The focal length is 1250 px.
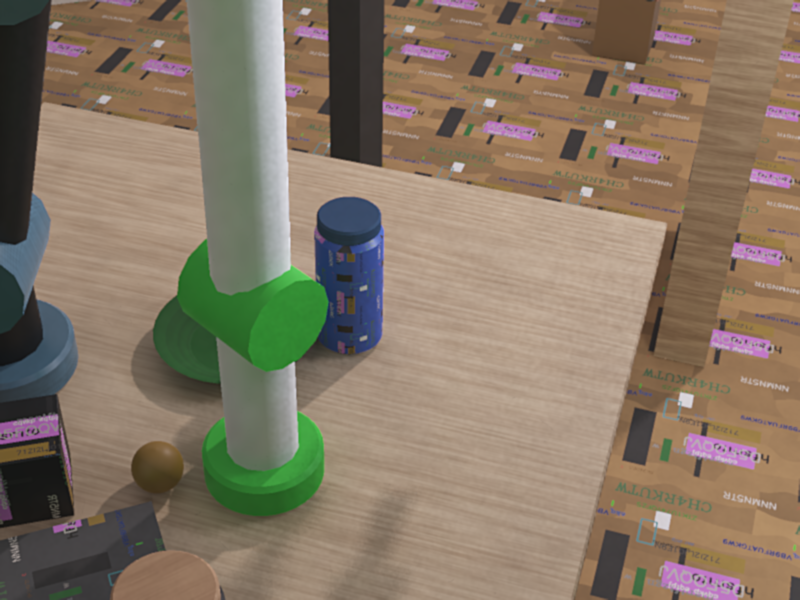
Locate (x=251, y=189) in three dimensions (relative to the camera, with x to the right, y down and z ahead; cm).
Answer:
(-9.9, -7.3, 83.0)

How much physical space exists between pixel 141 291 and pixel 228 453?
27.4 cm

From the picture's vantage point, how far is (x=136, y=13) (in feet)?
11.05

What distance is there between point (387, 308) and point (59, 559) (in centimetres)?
40.7

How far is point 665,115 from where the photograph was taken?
3025 mm

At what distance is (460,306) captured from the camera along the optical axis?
122.0 cm

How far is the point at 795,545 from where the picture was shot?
201.9 centimetres

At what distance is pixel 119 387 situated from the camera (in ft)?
3.69

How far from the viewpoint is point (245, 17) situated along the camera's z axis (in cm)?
75.1

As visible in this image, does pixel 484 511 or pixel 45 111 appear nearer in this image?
pixel 484 511

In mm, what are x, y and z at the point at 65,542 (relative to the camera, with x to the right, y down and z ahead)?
(-260, 188, 968)

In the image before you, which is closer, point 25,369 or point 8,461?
point 8,461

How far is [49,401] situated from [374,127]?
4.764 ft

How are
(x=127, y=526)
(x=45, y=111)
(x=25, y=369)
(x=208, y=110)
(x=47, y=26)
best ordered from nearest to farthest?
(x=208, y=110), (x=47, y=26), (x=127, y=526), (x=25, y=369), (x=45, y=111)

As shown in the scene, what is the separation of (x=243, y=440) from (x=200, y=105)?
298 millimetres

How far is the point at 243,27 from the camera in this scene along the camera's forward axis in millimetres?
755

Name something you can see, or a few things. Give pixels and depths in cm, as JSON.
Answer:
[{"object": "ball", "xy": [157, 467], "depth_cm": 100.2}]

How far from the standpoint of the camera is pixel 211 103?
79.2 centimetres
